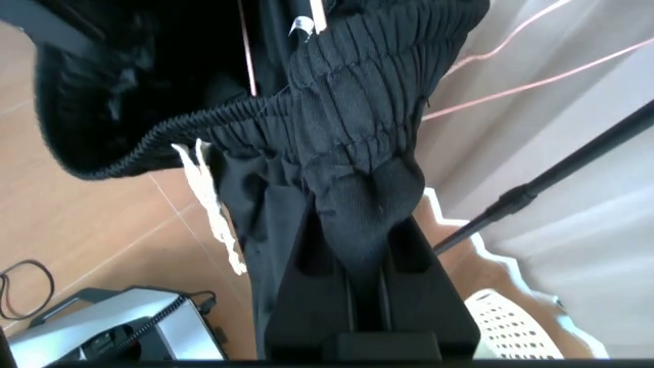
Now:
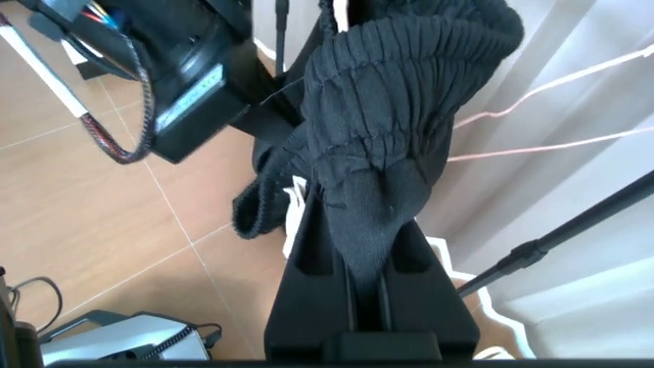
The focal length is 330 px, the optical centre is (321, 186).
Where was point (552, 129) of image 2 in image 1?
[543, 62]
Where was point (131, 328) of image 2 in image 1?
[124, 303]
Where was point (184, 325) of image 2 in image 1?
[177, 295]
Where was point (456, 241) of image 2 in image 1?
[445, 189]
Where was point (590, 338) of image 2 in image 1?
[578, 272]
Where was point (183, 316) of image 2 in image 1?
[176, 286]
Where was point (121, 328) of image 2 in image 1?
[113, 304]
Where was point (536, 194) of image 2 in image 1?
[527, 134]
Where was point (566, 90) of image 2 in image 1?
[559, 16]
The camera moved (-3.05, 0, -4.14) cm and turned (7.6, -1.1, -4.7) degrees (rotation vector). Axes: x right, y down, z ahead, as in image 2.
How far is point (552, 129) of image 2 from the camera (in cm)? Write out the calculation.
Same point in image 1: (543, 62)
Lens distortion: small
Without the rotation = (543, 62) rotated by (-7.6, 1.1, 4.7) degrees = (552, 127)
Disparity in y = 127 − 129 = -2 px, too small to triangulate
Depth by eye ≈ 82.2 cm
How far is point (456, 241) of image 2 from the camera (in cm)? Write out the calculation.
Same point in image 1: (445, 189)
Lens distortion: small
Without the rotation = (445, 189) rotated by (-7.6, 1.1, 4.7) degrees = (451, 244)
Disparity in x = 451 − 456 = -5 px, too small to triangulate
Depth by eye ≈ 133.7 cm
